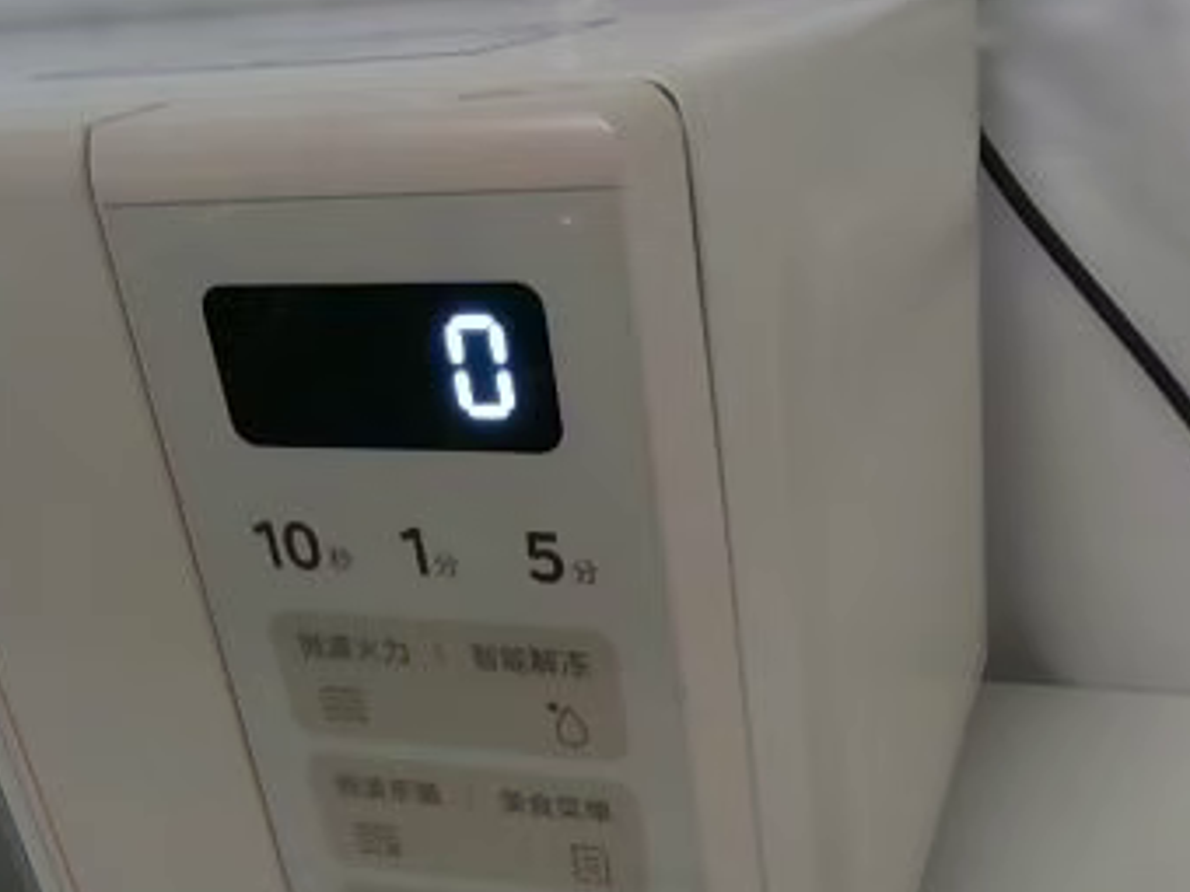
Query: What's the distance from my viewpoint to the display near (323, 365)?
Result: 19.0 centimeters
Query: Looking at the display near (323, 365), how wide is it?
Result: 2.3 centimeters
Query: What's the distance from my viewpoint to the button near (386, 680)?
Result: 21.3 centimeters
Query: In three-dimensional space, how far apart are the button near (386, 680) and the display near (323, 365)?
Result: 5.1 centimeters
